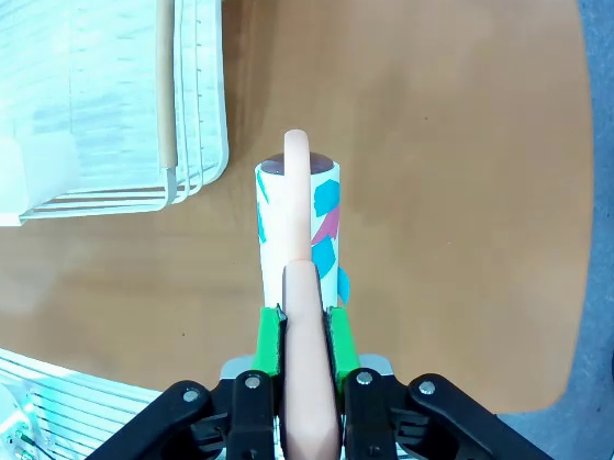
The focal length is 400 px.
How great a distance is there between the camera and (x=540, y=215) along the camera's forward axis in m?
0.373

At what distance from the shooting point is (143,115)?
40.9 cm

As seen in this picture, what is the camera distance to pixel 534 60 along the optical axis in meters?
0.356

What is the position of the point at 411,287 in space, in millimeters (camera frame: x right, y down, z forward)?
(109, 60, 404)

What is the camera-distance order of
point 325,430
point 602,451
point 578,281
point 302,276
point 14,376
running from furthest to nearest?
1. point 602,451
2. point 14,376
3. point 578,281
4. point 302,276
5. point 325,430

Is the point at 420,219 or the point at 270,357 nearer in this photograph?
the point at 270,357

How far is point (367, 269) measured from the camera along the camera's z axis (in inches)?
16.15

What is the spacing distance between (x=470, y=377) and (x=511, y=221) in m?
0.180

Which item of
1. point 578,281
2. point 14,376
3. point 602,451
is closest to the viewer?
point 578,281

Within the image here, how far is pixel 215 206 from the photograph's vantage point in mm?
431

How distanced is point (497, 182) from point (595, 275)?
99.5 cm

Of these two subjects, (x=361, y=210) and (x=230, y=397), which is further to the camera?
(x=361, y=210)

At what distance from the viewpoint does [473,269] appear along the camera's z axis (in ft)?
1.284

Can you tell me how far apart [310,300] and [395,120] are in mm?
286

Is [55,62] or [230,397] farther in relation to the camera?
[55,62]

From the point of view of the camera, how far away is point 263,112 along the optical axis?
41.1cm

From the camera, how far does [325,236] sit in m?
0.202

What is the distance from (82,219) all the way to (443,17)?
49.8 cm

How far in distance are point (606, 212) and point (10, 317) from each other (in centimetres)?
153.6

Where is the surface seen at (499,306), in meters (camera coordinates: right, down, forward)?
(0.208, 0.083, 0.390)

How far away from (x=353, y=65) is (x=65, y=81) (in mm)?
353

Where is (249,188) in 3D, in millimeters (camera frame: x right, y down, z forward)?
(-61, -45, 421)

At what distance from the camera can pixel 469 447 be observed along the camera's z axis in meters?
0.085
